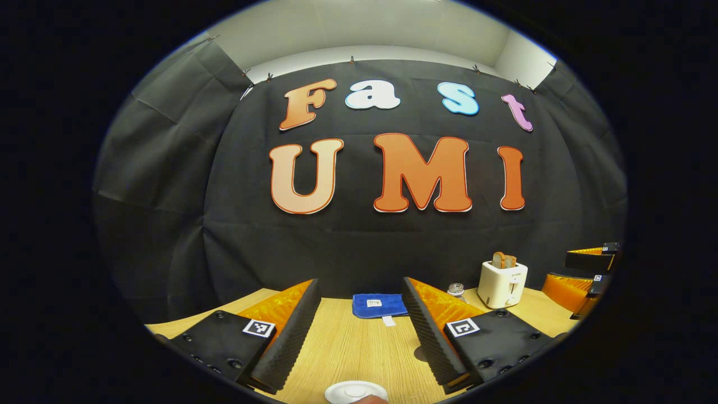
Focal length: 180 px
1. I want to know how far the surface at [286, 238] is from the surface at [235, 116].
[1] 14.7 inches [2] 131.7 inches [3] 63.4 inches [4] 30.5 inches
[4]
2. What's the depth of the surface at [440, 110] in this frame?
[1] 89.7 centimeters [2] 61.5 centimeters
[2]
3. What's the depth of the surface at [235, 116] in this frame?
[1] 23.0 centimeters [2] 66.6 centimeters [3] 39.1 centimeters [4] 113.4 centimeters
[2]
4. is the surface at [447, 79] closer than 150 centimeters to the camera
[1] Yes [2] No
[1]
